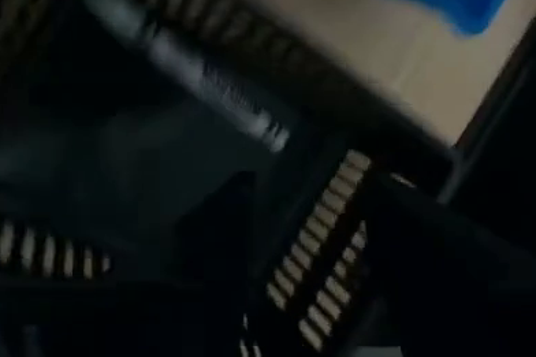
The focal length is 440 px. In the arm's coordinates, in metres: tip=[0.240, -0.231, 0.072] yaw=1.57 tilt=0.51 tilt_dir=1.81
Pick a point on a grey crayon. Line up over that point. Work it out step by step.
Grey crayon: pixel (194, 70)
Going straight down, the gripper lands at: (208, 126)
Gap right in the picture ≈ -0.004 m
Gap up in the picture ≈ 0.022 m
Picture right, in the arm's axes = (cos(yaw), sin(yaw)) = (cos(1.57), sin(1.57)) = (0.001, 1.000)
Picture up, in the arm's axes = (-sin(yaw), cos(yaw)) = (-1.000, 0.001)
Move = gap right × picture right + gap up × picture up = -0.004 × (0.001, 1.000) + 0.022 × (-1.000, 0.001) = (-0.022, -0.004) m
Goal = tip + move = (0.240, -0.231) + (-0.022, -0.004) = (0.218, -0.235) m
Length of the move = √((-0.022)² + (-0.004)²) = 0.022 m
Lined up before moving (within 0.02 m)? 0.022 ≥ 0.02, so no
